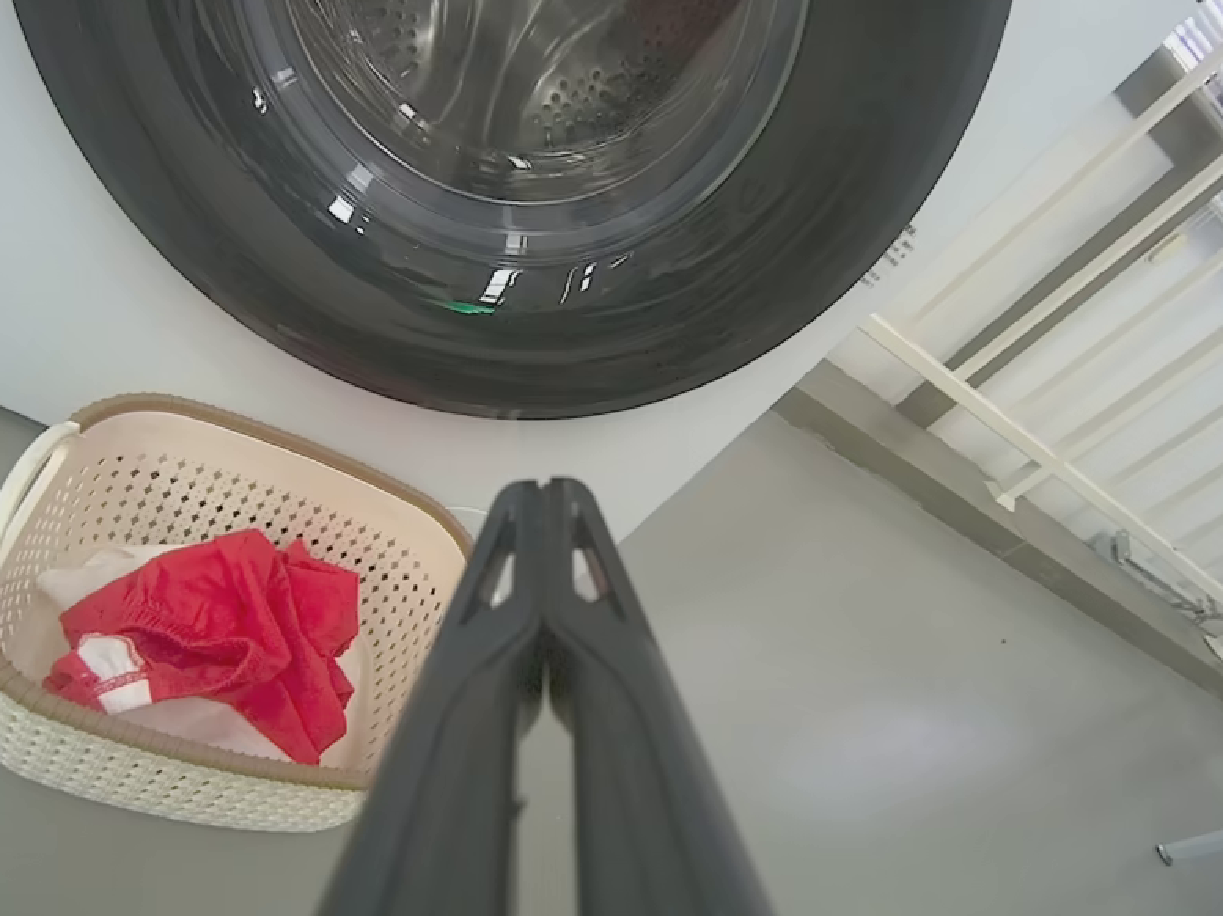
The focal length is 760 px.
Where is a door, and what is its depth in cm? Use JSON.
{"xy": [505, 55], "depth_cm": 44.8}
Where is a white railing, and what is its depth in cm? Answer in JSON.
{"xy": [1214, 338], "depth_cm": 150.6}
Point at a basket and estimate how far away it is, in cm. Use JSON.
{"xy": [157, 770], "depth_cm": 36.8}
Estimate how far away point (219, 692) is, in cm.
41.3
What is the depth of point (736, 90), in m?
0.420
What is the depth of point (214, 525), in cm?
55.5
